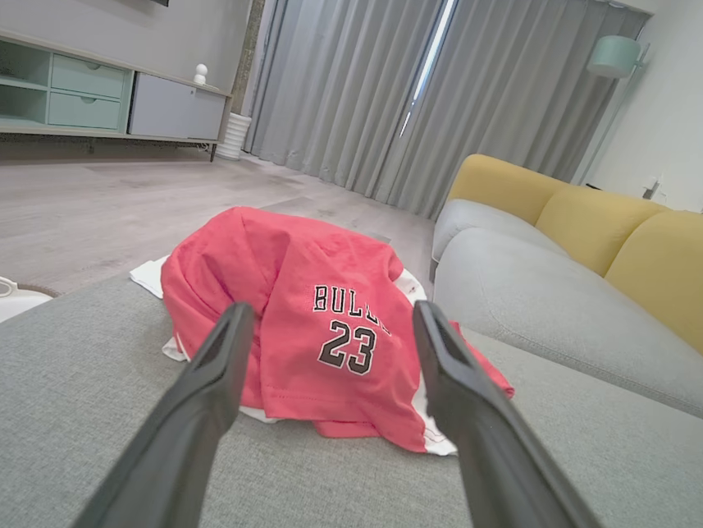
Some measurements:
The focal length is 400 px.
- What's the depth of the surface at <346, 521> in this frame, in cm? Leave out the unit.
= 20.5
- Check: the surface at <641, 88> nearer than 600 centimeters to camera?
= yes
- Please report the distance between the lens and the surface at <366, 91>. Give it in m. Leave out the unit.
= 3.621
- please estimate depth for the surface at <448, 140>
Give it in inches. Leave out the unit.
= 141.3
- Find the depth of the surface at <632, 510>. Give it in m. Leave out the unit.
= 0.272
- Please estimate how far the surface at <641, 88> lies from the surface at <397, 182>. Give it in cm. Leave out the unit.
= 186.2
